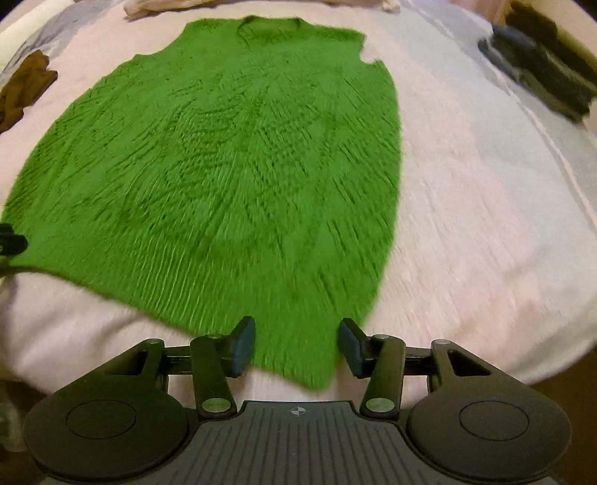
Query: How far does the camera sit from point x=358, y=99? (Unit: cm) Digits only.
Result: 23.2
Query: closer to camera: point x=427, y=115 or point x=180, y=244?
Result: point x=180, y=244
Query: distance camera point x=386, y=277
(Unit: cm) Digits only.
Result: 16.7
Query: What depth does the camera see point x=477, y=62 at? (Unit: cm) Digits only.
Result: 34.1
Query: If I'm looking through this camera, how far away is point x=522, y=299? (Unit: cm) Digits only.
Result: 15.6
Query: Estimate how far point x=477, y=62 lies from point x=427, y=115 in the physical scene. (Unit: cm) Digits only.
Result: 32.4
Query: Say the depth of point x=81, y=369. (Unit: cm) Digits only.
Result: 13.1
